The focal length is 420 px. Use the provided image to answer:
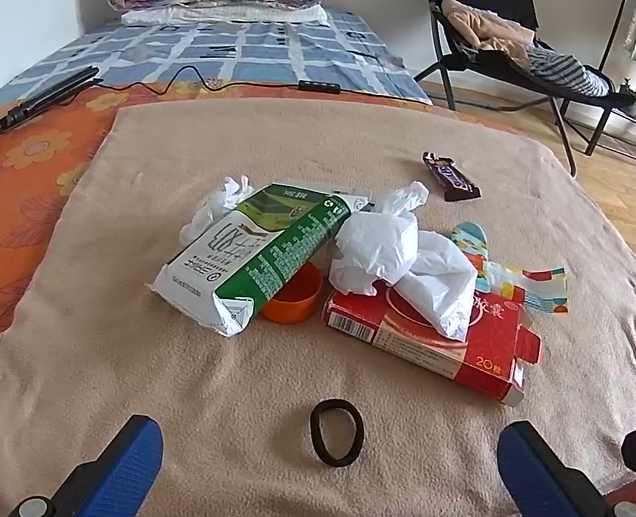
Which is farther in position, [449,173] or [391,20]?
[391,20]

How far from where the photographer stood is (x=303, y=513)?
184 mm

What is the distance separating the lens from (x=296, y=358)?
0.257 m

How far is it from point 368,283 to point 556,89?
1.069 meters

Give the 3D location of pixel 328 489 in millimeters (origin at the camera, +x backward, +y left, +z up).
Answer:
(-198, -5, -122)

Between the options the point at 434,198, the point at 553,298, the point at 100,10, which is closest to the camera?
the point at 553,298

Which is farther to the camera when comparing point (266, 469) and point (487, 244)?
point (487, 244)

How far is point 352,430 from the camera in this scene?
0.745 ft

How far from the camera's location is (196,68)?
2.422ft

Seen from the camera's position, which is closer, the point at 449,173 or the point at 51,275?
the point at 51,275

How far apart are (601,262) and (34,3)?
133.5 centimetres

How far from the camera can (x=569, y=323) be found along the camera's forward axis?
0.312 metres

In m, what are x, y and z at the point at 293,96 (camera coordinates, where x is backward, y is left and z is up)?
(-0.605, 0.037, 0.249)

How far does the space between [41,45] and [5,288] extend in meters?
1.006

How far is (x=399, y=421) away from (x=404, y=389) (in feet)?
0.078

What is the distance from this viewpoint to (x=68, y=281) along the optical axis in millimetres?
279

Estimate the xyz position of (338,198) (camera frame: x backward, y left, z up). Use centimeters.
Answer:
(-27.2, -1.3, 3.9)

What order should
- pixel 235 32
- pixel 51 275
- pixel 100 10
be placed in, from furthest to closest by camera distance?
pixel 100 10 → pixel 235 32 → pixel 51 275

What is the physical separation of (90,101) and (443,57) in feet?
3.437

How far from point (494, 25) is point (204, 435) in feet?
4.944

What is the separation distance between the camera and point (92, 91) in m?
0.584

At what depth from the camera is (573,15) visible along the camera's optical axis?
1.464 metres

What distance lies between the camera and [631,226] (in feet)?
3.734
